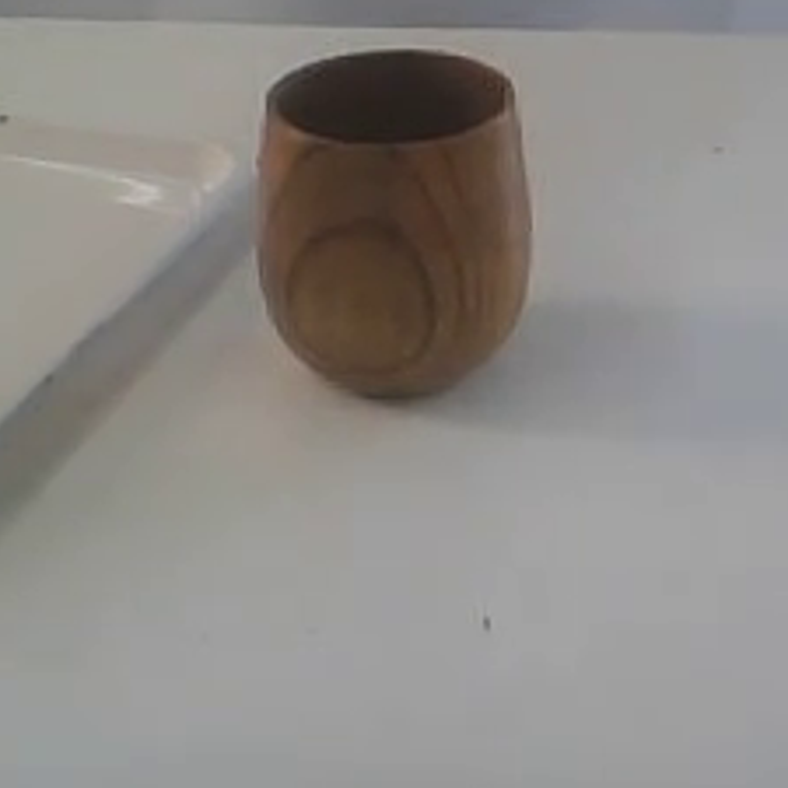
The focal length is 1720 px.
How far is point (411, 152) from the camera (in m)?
0.434
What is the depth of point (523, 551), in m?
0.422
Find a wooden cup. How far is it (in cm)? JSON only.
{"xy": [397, 211], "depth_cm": 44.2}
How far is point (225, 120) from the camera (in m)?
0.657
